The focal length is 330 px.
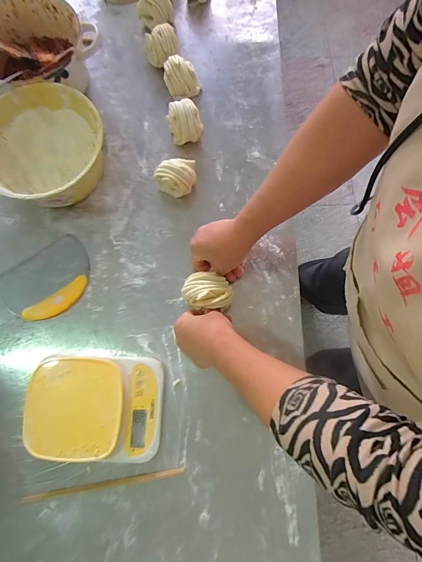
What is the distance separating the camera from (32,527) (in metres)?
0.467

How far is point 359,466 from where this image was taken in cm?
24.0

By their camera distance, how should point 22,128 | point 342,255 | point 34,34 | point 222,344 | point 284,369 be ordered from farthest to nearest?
1. point 342,255
2. point 34,34
3. point 22,128
4. point 222,344
5. point 284,369

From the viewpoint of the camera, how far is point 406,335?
215 mm

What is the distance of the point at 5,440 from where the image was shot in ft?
1.648

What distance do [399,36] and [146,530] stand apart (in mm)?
632

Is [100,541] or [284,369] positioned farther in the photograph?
[100,541]

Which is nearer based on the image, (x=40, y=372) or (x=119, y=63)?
(x=40, y=372)

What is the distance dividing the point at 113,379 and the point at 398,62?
0.495 metres

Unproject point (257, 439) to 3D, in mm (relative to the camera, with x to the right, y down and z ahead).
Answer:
(70, 237, 493)

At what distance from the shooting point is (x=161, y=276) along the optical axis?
0.554 meters

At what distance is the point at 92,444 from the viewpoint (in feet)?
1.532

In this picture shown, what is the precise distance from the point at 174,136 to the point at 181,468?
555 mm

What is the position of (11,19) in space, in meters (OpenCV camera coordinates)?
(-0.370, -0.486, 0.611)

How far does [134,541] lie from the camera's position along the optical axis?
0.463 m

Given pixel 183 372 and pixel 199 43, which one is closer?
pixel 183 372

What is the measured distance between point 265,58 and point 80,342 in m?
0.643

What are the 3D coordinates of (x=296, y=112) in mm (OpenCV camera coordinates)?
(402, -795, 1547)

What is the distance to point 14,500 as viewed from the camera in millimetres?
475

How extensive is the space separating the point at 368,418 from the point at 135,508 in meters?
0.380

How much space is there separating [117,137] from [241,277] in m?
0.355

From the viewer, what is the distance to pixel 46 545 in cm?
46.3

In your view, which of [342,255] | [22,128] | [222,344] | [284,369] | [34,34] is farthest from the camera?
[342,255]
